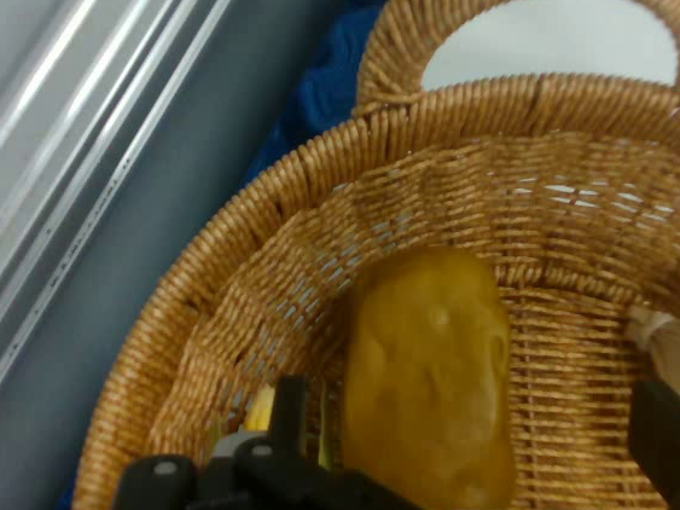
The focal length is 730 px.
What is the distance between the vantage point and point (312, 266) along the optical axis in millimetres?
266

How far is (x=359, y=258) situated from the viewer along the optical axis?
273mm

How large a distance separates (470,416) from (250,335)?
0.263 ft

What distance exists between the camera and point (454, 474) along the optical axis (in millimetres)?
233

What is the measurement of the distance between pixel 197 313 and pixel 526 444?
0.433ft

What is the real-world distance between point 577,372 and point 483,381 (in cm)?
5.9

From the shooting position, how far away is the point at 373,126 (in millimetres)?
237

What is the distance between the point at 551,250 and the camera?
0.28 metres

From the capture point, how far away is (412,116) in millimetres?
237

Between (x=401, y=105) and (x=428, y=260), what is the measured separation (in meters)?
0.06

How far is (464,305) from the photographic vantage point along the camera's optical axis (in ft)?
0.82

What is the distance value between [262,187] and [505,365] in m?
0.10

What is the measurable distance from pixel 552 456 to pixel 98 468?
0.527 feet

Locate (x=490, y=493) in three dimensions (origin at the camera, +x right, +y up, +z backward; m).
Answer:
(0.048, -0.077, -0.234)

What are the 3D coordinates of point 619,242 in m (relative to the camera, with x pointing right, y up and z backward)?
(0.104, 0.005, -0.273)

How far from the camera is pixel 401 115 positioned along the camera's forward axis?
0.23m

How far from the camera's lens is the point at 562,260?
11.07 inches

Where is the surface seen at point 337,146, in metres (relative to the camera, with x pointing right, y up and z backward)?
(-0.001, 0.035, -0.239)
